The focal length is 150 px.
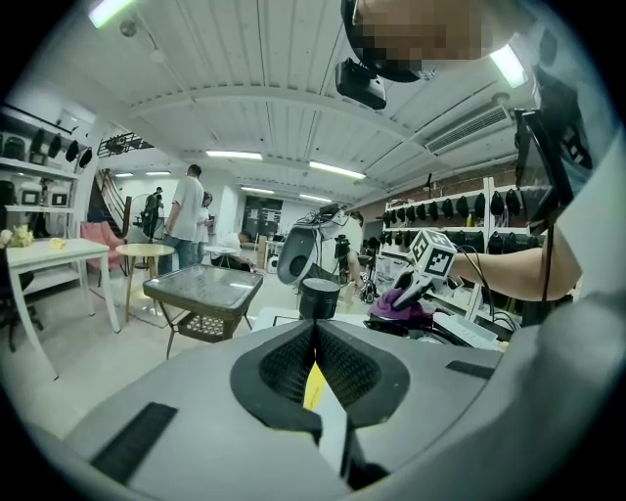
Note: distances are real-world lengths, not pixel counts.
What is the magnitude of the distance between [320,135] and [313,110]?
25.68 inches

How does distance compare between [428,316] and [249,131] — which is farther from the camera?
[249,131]

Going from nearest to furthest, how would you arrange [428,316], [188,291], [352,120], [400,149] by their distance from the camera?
[428,316] → [188,291] → [352,120] → [400,149]

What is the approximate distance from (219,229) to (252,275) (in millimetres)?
4238

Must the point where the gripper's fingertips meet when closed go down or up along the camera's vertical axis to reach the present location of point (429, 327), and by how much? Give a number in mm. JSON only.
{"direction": "down", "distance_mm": 134}

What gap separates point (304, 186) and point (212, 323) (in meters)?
4.790

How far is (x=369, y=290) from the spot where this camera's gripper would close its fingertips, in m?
2.915

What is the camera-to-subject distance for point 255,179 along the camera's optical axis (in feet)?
15.252

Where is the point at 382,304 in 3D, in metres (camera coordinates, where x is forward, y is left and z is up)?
(0.335, -0.179, -0.144)

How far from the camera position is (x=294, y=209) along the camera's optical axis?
4.826 metres

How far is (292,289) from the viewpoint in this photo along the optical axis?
2.807m

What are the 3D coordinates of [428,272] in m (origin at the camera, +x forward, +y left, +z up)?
(0.248, -0.234, -0.050)

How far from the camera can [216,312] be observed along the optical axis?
1.980 ft

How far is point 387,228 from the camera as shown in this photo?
2895mm

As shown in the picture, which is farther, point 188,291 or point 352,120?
point 352,120

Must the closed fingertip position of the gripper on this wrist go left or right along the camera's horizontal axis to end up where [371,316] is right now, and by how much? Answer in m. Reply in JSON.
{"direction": "right", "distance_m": 0.147}

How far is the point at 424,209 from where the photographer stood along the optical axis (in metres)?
1.958

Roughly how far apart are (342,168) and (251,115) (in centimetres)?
203.9

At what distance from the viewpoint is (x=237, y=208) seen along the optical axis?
4.826 metres

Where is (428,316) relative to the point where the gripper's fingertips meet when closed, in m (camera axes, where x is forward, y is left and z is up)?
(0.178, -0.280, -0.117)

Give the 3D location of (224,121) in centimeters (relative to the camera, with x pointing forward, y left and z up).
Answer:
(204.0, 164.5, 238.2)

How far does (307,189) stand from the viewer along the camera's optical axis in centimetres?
484.1

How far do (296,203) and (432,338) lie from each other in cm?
494.0

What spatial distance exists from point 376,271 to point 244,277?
270.0cm

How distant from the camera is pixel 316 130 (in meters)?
2.291

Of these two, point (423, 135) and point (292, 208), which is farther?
point (292, 208)

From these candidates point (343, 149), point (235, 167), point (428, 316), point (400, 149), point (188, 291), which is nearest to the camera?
point (428, 316)
